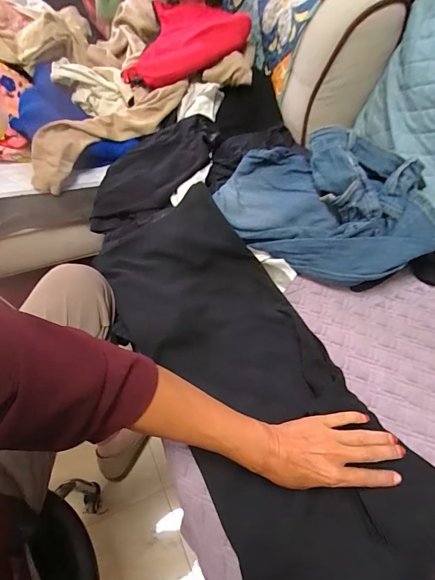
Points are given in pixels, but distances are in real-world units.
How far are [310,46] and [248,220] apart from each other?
16.10 inches

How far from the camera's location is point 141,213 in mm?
739

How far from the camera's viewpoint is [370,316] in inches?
23.64

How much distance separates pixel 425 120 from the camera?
2.169 feet

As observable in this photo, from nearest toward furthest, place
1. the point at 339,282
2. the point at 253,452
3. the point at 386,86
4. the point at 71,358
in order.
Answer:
the point at 71,358, the point at 253,452, the point at 339,282, the point at 386,86

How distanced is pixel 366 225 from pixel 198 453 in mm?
420

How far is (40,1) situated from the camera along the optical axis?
4.037ft

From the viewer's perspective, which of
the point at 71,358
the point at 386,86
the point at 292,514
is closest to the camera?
the point at 71,358

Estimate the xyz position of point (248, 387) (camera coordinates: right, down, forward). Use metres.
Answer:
(0.045, 0.147, 0.526)

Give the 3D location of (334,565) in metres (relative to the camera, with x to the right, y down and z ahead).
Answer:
(0.137, 0.324, 0.409)

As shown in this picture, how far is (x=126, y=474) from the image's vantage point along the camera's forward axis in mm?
813

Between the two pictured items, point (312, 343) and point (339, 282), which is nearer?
point (312, 343)

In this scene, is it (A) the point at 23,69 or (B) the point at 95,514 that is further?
(A) the point at 23,69

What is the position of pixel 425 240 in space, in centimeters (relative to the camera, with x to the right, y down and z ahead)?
(31.8, -7.5, 56.1)

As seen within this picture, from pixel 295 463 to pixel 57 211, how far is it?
2.304 ft

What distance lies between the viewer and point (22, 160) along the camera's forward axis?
0.836 m

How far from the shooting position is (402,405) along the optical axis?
0.510 meters

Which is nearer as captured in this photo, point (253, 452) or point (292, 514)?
point (253, 452)

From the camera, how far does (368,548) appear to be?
0.413 m

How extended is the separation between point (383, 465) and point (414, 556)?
98 millimetres

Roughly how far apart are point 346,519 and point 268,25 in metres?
1.018

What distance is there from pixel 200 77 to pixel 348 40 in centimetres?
34.7

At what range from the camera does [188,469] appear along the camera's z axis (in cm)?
50.0
